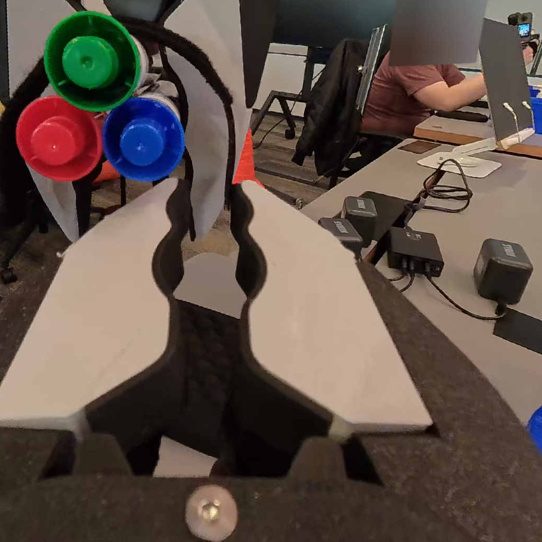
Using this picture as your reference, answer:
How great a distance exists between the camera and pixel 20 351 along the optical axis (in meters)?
0.068

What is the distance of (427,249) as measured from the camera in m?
0.663

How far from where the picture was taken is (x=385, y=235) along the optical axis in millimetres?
765

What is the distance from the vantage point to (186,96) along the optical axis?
0.137 m

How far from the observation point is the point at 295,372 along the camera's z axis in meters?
0.074

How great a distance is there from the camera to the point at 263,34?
0.439 feet

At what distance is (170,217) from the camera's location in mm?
105

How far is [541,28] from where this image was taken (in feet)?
12.864
